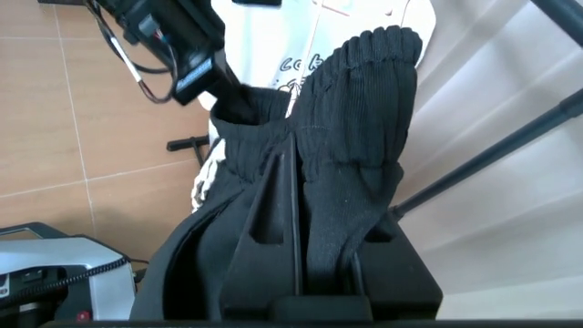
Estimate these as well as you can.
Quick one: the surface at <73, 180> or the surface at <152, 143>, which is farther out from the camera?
The surface at <152, 143>.
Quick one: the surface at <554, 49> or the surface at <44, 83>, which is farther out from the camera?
The surface at <44, 83>.
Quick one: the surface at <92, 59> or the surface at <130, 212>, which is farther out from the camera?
The surface at <92, 59>.
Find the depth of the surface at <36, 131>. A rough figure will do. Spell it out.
One hundred sixteen centimetres.
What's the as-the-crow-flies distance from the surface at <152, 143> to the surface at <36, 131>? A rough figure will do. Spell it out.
Forty-two centimetres.
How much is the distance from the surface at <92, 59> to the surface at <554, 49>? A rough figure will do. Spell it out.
One hundred seventy-one centimetres.
